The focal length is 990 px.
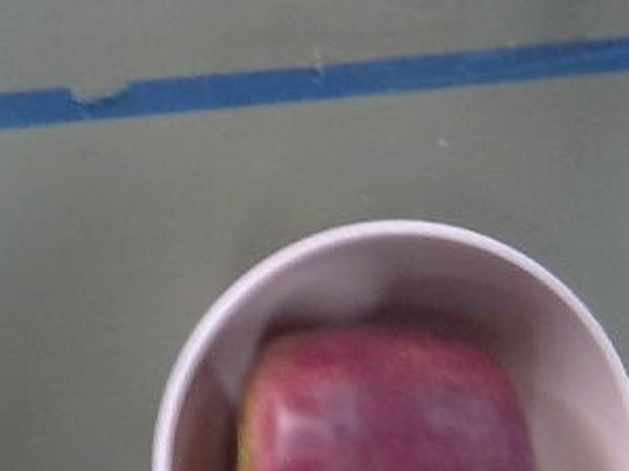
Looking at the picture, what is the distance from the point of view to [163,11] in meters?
0.280

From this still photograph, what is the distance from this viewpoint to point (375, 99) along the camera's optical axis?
0.291m

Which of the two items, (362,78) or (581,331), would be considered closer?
(581,331)

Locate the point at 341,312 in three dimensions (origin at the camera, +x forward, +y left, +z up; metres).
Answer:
(0.269, -0.007, -0.021)

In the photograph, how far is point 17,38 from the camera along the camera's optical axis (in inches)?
10.77

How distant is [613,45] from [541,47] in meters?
0.021

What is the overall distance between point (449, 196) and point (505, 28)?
5.1cm

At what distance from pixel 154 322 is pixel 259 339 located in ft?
0.126

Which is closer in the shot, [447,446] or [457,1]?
[447,446]

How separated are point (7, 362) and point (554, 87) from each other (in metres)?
0.178

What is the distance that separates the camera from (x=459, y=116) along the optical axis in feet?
0.968

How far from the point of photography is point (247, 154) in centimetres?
28.5

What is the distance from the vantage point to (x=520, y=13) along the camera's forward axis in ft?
0.977

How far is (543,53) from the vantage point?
0.299 metres

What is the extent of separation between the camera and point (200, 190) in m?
0.283

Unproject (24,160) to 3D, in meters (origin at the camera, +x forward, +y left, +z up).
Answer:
(0.274, 0.082, 0.021)

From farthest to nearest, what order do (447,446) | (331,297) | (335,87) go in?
(335,87) → (331,297) → (447,446)

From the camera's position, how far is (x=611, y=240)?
303 millimetres

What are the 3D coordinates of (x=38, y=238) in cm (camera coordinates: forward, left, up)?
(27.5, 7.8, -0.1)

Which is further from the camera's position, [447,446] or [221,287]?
[221,287]

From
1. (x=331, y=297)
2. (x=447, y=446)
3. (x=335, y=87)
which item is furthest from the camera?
(x=335, y=87)

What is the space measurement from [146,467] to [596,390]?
0.412 ft

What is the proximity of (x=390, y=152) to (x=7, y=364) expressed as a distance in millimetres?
127
